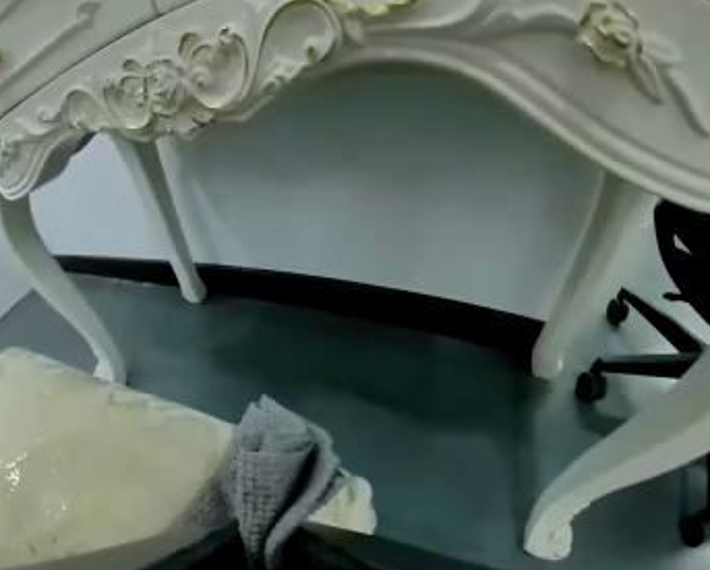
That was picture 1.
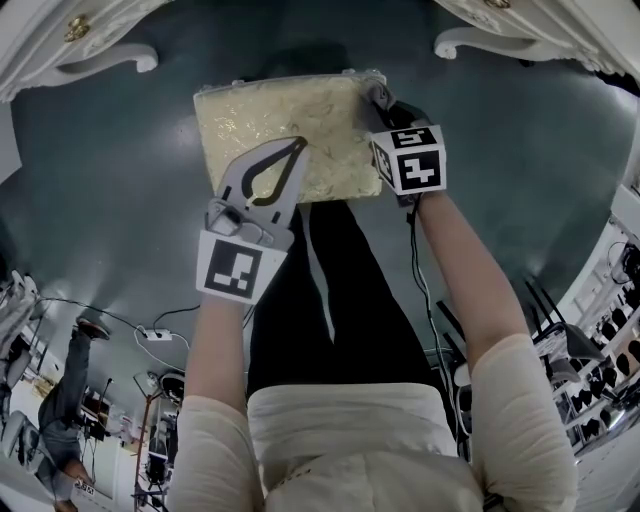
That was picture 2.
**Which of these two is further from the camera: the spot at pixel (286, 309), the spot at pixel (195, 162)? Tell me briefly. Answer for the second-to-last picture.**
It's the spot at pixel (286, 309).

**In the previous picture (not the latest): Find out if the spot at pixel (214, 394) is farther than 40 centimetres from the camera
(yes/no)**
Yes.

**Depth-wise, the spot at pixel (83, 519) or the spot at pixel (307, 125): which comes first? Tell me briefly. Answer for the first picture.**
The spot at pixel (83, 519) is the nearer one.

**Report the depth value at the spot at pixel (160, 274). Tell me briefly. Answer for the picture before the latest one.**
It's 93.8 centimetres away.

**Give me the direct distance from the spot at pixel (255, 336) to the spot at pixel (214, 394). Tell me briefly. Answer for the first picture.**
Looks like 19.4 centimetres.

